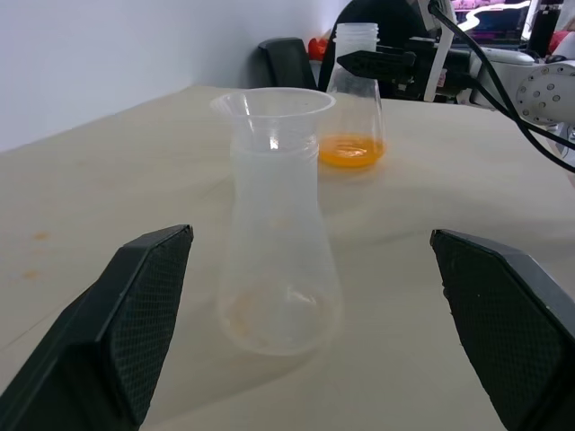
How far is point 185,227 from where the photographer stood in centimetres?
9.6

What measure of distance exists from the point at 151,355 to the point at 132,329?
1.1 centimetres

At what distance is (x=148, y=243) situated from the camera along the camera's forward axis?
0.077 meters

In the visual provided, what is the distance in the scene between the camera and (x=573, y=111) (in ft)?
1.002

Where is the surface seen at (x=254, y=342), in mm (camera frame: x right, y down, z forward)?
(-21, 80, 225)

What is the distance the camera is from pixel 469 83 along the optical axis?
0.330 metres

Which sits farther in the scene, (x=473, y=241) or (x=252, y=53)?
(x=252, y=53)

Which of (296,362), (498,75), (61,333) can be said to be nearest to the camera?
(61,333)

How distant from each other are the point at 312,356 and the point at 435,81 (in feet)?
0.896

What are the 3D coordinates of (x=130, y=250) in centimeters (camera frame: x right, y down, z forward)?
(-3.3, 0.7, 7.4)

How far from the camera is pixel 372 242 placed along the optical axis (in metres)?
0.309

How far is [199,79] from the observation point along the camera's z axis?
2.840ft

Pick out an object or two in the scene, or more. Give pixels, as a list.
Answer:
- small clear funnel [272,106]
- flask [351,125]

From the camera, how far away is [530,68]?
0.313 m

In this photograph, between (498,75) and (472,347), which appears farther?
(498,75)

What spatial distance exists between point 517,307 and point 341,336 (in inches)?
6.87

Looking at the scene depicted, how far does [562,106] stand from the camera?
1.010 feet
